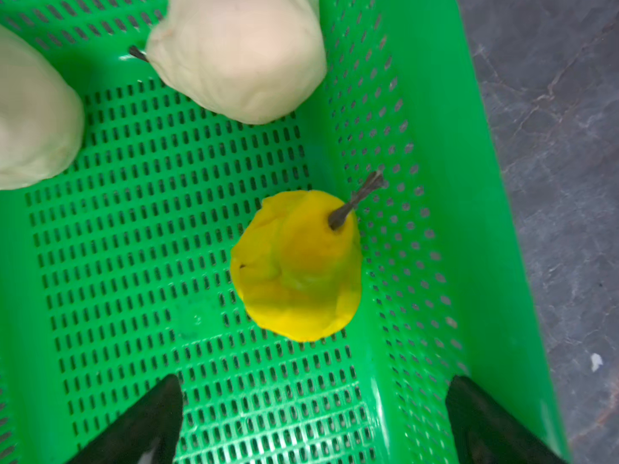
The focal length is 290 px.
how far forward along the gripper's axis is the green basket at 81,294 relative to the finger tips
2.8 in
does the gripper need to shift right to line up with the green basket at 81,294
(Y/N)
N
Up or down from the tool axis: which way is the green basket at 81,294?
down
